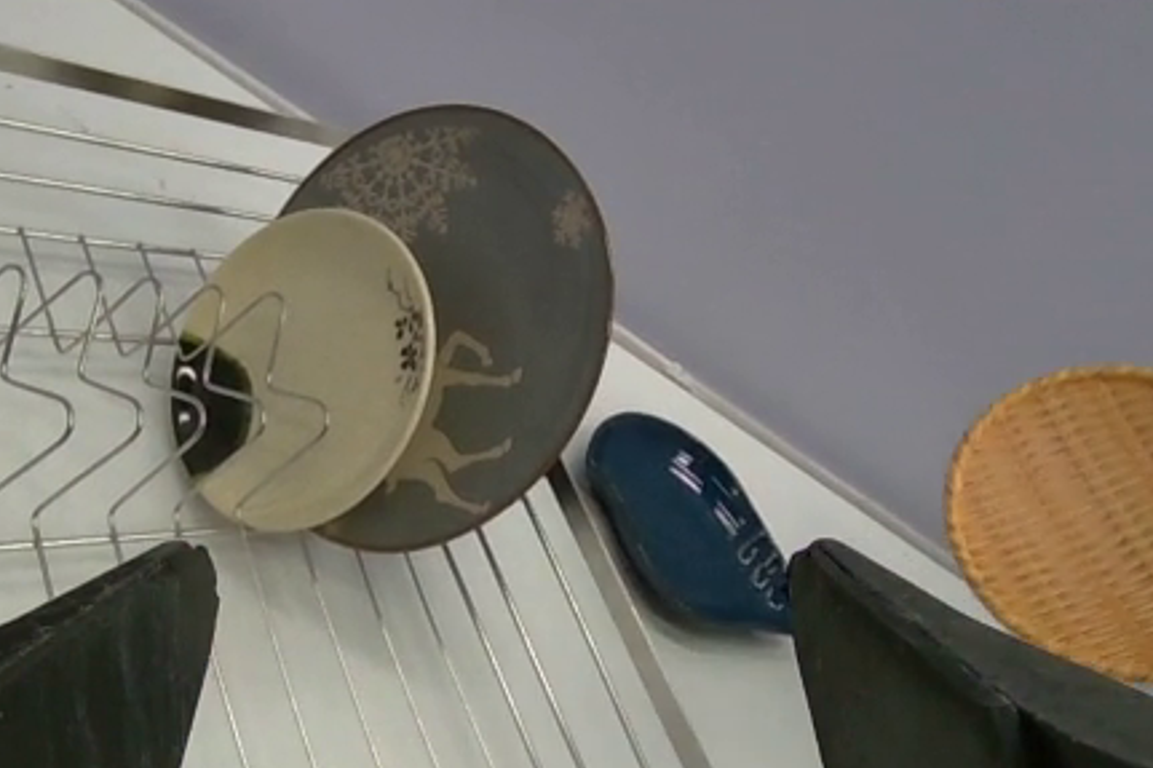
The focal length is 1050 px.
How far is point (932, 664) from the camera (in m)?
0.101
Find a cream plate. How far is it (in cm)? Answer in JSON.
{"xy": [306, 349], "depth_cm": 48.7}
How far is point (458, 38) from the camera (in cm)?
71.5
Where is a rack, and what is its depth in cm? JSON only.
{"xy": [442, 766], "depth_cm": 49.0}
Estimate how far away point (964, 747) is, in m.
0.094
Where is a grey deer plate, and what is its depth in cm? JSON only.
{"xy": [496, 215], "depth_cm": 48.2}
